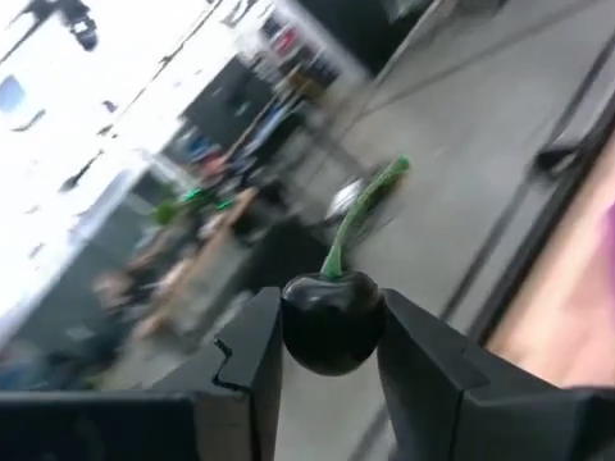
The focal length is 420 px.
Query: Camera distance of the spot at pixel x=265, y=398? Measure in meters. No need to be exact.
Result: 0.07 meters
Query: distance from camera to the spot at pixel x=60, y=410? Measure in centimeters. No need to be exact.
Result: 3 centimeters
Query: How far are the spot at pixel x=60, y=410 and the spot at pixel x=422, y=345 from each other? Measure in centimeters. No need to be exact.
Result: 6 centimeters
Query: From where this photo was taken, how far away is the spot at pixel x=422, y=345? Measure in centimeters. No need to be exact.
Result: 7 centimeters
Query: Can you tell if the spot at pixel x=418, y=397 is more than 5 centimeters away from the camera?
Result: Yep
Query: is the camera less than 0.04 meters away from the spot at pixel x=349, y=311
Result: Nope
